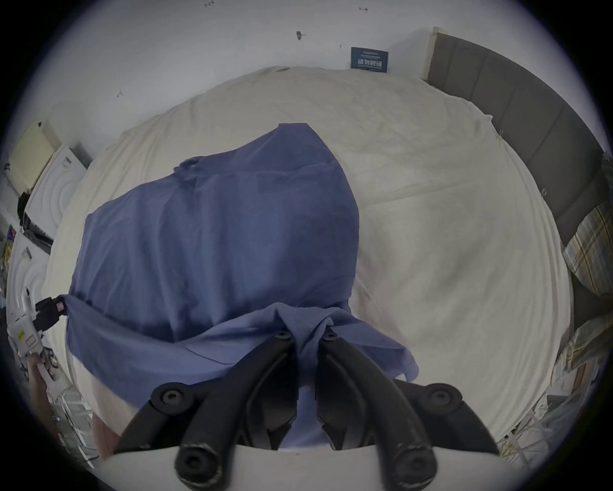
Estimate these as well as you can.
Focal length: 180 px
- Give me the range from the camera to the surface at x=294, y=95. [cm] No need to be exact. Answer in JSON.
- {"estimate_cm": 34}
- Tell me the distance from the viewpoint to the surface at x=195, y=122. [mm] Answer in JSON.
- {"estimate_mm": 338}
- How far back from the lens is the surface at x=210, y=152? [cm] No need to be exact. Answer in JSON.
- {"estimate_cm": 26}
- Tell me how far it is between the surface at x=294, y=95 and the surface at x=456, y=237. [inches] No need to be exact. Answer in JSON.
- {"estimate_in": 18}
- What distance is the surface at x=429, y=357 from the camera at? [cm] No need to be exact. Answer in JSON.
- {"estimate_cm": 13}
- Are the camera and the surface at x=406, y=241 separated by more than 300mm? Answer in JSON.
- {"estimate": false}
